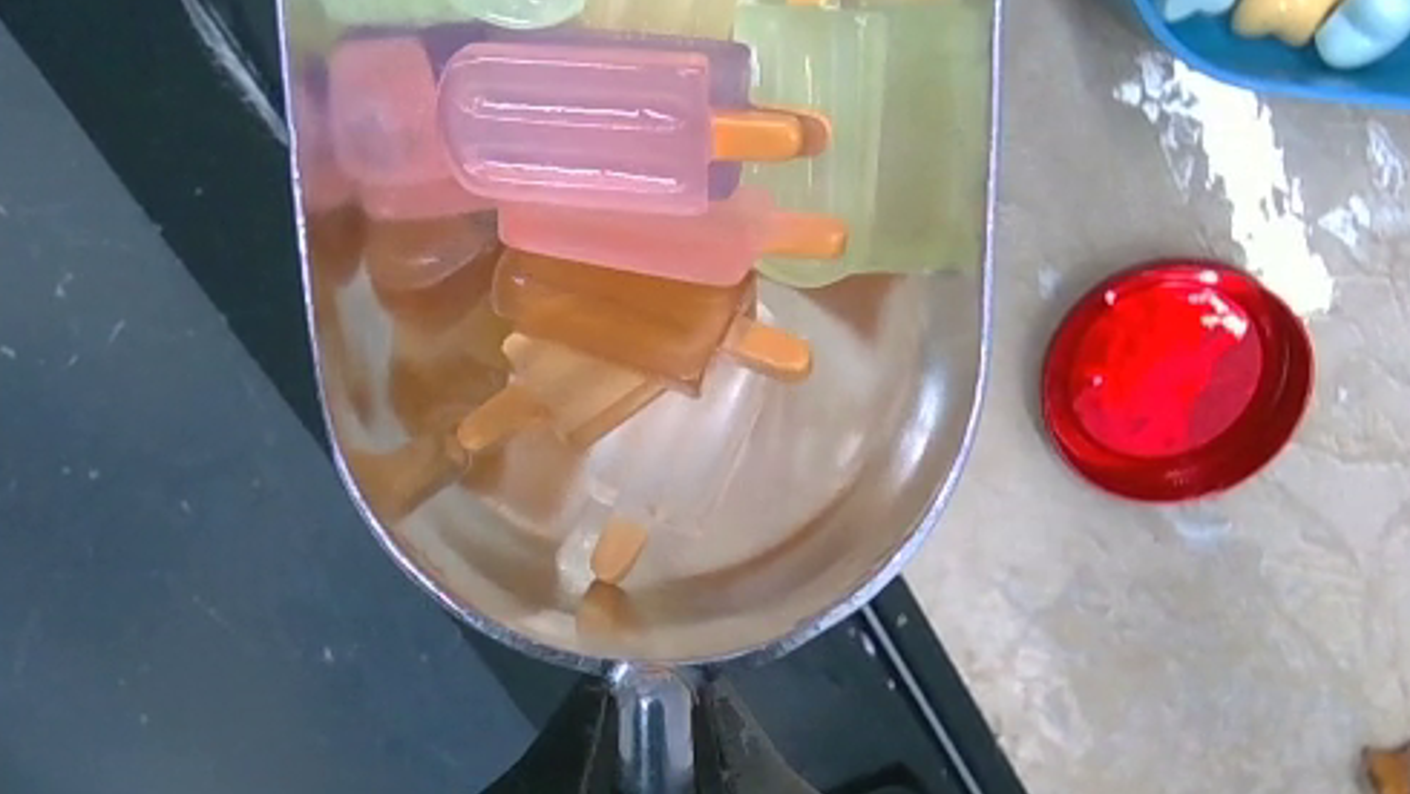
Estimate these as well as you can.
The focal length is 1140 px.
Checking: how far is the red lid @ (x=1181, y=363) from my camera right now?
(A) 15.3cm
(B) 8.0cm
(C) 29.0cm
(C) 29.0cm

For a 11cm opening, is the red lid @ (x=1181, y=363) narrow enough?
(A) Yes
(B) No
(A) Yes

